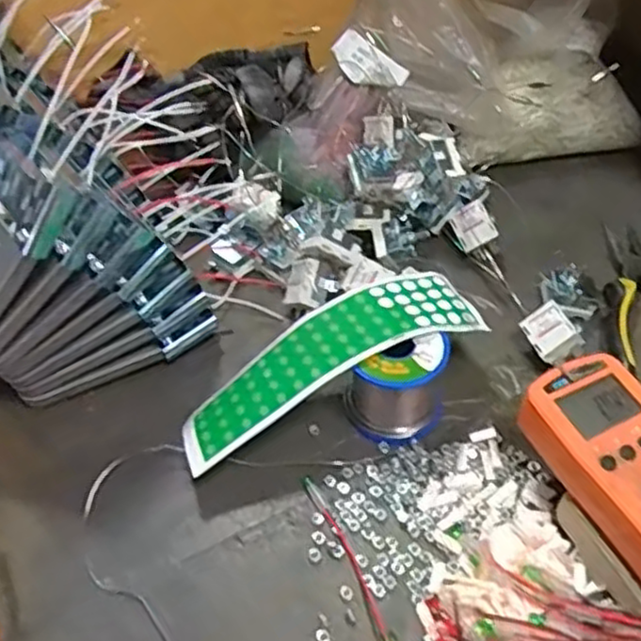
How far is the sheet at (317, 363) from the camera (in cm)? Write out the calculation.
Opposite edges: (182, 439), (464, 296)
Real size ≈ 21.0 cm
Size in the image = √((464 - 182)² + (439 - 296)²) = 316 px
Focal length ≈ 700 px
Depth = focal length · real size / size in the image = 700 · 21.0 / 316 = 46.5 cm
